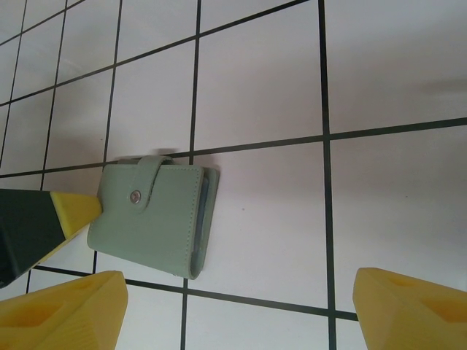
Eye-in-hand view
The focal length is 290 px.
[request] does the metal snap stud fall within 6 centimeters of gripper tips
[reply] no
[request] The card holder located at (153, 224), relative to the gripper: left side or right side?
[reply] left
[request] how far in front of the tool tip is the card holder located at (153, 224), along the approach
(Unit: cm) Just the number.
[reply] 10.1
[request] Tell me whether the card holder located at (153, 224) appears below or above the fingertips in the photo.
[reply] above
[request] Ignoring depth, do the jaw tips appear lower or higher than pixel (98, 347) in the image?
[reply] higher
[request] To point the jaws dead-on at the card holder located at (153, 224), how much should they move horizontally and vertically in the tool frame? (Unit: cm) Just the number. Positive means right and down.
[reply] -5.9, 4.9
